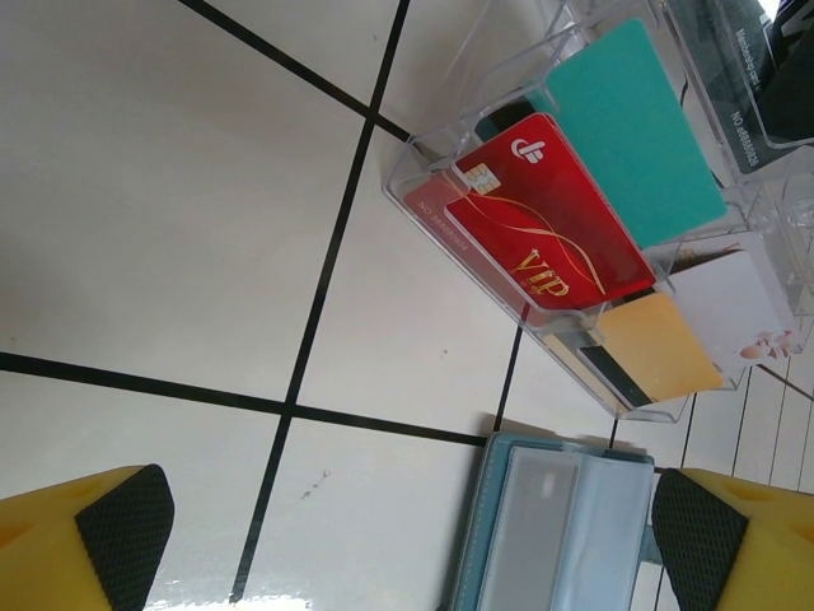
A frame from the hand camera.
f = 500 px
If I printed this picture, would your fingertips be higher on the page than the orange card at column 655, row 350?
No.
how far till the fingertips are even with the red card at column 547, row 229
Roughly 0.103 m.
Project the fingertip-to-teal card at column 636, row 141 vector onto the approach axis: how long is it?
0.099 m forward.
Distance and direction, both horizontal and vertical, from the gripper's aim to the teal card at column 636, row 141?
Correction is 0.072 m to the right and 0.049 m up.
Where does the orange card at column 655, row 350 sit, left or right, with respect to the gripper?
Right.
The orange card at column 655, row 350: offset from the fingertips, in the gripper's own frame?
The hand-frame displacement from the fingertips to the orange card at column 655, row 350 is 0.112 m to the right, 0.046 m down and 0.126 m forward.
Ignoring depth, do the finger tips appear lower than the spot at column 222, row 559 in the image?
No.
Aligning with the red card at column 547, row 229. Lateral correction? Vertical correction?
Move the gripper 0.048 m to the right and 0.018 m up.
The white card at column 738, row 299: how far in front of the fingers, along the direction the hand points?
Roughly 0.123 m.
